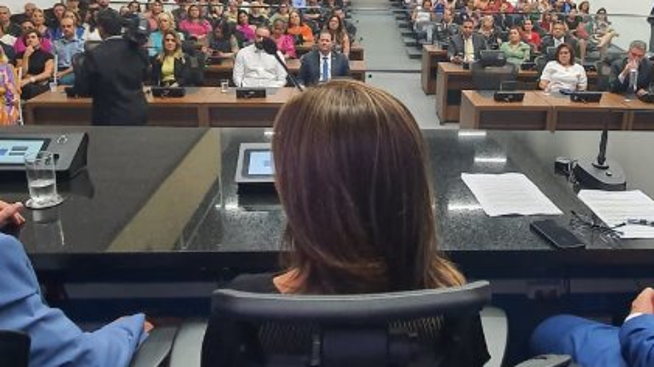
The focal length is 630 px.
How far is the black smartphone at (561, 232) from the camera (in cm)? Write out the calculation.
Opposite edges: (530, 223), (585, 247)
True size parallel to the image plane ≈ 13.2 cm
Size in pixels = √((585 − 530)² + (247 − 223)²) = 60 px
Depth = focal length × true size / size in pixels = 630 × 13.2 / 60 = 138.6 cm
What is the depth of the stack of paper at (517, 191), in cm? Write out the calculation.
Opposite edges: (461, 174), (562, 213)
True size parallel to the image plane ≈ 28.1 cm
Size in pixels = √((562 − 461)² + (213 − 174)²) = 108 px
Depth = focal length × true size / size in pixels = 630 × 28.1 / 108 = 163.9 cm
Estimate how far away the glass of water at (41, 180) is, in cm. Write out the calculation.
Opposite edges: (38, 153), (49, 208)
True size parallel to the image plane ≈ 13.6 cm
Size in pixels = √((49 − 38)² + (208 − 153)²) = 56 px
Depth = focal length × true size / size in pixels = 630 × 13.6 / 56 = 153.0 cm
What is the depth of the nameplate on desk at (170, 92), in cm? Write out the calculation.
Opposite edges: (150, 92), (186, 91)
True size parallel to the image plane ≈ 29.2 cm
Size in pixels = √((186 − 150)² + (92 − 91)²) = 36 px
Depth = focal length × true size / size in pixels = 630 × 29.2 / 36 = 511.0 cm
